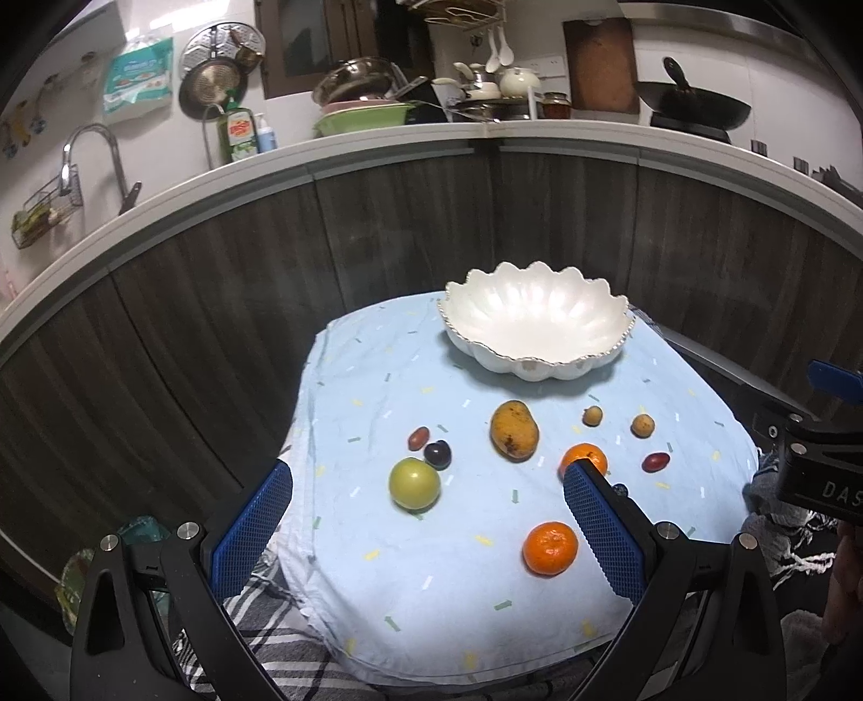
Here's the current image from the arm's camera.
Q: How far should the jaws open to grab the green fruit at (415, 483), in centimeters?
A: 4.8 cm
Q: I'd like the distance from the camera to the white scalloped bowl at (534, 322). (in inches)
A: 20.5 in
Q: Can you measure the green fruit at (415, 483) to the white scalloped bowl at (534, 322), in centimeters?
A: 35.2 cm
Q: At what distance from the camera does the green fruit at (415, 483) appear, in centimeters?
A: 27.7 cm
